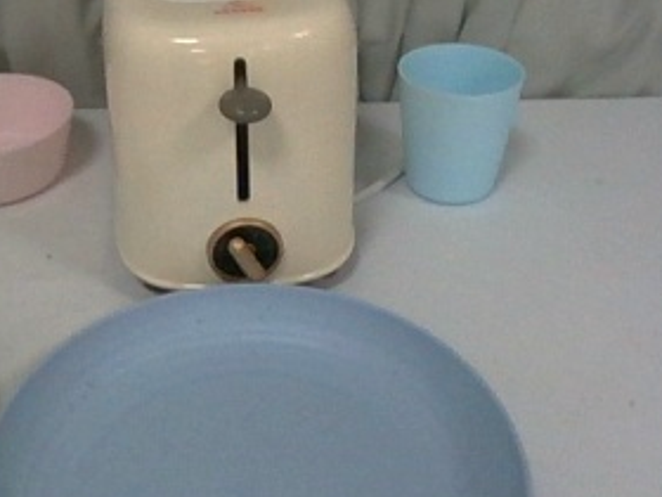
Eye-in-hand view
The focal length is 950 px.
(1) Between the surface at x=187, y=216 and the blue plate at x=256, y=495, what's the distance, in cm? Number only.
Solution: 14.2
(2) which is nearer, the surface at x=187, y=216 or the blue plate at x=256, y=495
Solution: blue plate at x=256, y=495
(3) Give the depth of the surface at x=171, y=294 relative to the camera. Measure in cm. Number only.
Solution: 47.0
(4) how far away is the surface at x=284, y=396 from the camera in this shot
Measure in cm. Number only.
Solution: 45.1
